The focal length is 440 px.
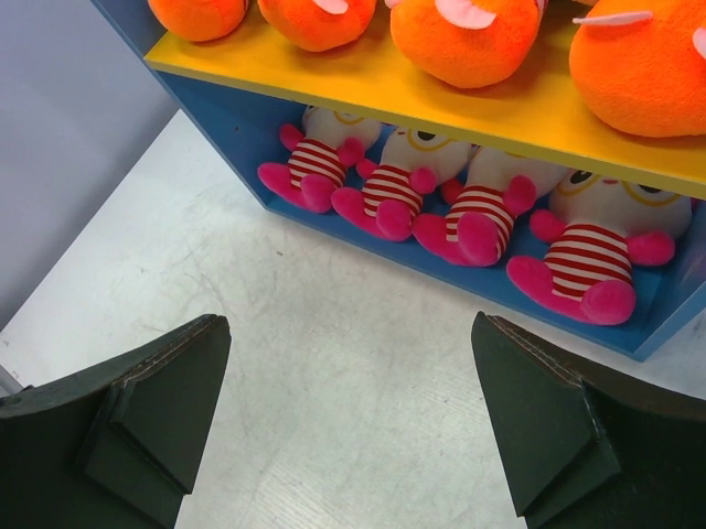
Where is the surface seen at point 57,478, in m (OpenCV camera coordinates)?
(-0.044, 0.033, 0.065)

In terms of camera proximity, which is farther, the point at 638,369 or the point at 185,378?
the point at 638,369

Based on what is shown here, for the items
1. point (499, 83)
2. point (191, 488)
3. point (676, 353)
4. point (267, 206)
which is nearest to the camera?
point (191, 488)

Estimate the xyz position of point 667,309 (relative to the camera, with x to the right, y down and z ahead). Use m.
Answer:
(0.251, 0.037, 0.339)

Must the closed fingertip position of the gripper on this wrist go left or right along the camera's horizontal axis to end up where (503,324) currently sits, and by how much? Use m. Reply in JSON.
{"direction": "right", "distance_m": 0.047}

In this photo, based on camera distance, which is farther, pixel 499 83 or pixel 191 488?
pixel 499 83

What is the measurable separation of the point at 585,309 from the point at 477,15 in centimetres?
28.7

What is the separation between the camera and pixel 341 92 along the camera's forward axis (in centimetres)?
30.9

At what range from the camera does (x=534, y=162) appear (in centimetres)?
43.8

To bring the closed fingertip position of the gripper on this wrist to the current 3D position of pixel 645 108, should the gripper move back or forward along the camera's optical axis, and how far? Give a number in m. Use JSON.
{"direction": "forward", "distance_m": 0.045}

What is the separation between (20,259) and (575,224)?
0.820 meters

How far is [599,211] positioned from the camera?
41.1 centimetres

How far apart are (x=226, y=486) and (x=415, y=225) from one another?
363 mm

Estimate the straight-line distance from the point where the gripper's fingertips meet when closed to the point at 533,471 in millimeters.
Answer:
73

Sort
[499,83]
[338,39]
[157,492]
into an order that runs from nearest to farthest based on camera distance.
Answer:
1. [157,492]
2. [499,83]
3. [338,39]

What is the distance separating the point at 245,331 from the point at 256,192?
0.633ft

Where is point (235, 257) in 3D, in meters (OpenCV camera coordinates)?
(-0.166, -0.008, 0.628)

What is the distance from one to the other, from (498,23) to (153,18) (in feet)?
1.137

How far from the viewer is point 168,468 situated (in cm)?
10.2

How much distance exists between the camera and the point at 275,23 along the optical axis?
1.009ft

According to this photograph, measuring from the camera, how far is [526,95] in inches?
10.19

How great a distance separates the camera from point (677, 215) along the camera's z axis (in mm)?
392

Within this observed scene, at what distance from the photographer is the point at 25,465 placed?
0.059m

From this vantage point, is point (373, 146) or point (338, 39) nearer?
point (338, 39)

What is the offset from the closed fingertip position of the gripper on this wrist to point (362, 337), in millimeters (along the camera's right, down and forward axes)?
(17, 70, 367)

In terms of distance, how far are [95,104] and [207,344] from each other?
769 millimetres

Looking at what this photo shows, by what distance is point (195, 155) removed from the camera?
75.7 centimetres
